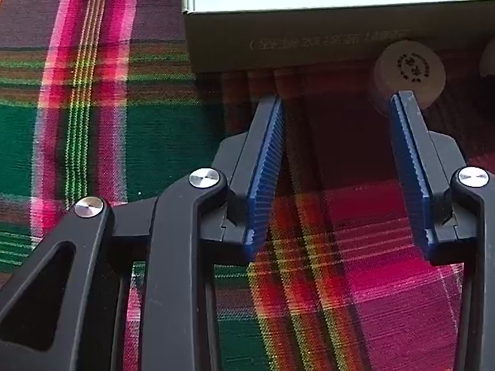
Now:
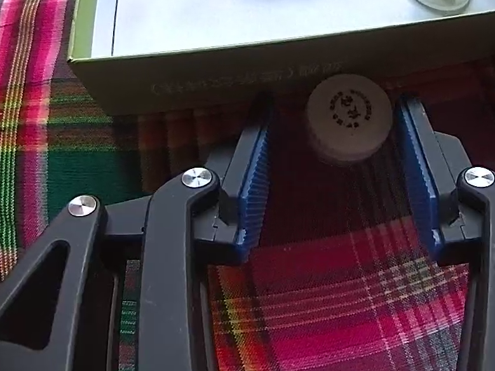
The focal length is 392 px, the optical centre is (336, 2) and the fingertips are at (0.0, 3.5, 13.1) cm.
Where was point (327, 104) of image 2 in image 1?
[394, 63]
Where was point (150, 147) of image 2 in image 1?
[234, 101]
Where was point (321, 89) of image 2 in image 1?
[388, 52]
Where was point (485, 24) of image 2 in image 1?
out of view
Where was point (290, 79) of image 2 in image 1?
[365, 42]
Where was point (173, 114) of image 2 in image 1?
[255, 72]
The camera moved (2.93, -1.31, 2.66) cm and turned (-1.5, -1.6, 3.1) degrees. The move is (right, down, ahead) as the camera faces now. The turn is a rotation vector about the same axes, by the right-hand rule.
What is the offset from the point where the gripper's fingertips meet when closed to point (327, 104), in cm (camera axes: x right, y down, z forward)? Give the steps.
In image 1: (394, 63)
Lens distortion: small
Corrected for the turn = (394, 63) rotated by (1.5, 1.6, -3.1) degrees = (408, 49)
Disparity in x = 408 − 327 = 81 px
Pixels from centre = 408 − 336 = 72 px
Depth = (focal length × move right − pixels from centre × move ahead) / disparity = (392 × 2.93 − 72 × 2.66) / 81 = (1148.56 − 191.52) / 81 = 957.04 / 81 = 11.8 cm
Right of the camera = (x − centre x) × depth / focal length = (327 − 336) × 11.8 / 392 = -0.3 cm
Down from the camera = (y − centre y) × depth / focal length = (104 − 2) × 11.8 / 392 = 3.1 cm
Offset = (right, down, depth) − fingertips = (-0.3, 3.1, 11.8) − (0.0, 3.5, 13.1) = (-0.3, -0.4, -1.3) cm
Would closing now pinch that exact spot? yes
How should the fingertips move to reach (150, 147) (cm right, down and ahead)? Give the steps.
In image 1: (234, 101)
Lens distortion: too large to triangulate
Depth by eye ≈ 11.2 cm
Right of the camera ≈ -6.1 cm
Down from the camera ≈ 4.7 cm
Offset = (right, down, depth) − fingertips = (-6.1, 4.7, 11.2) − (0.0, 3.5, 13.1) = (-6.1, 1.2, -1.9) cm
Would closing now pinch that exact spot? no
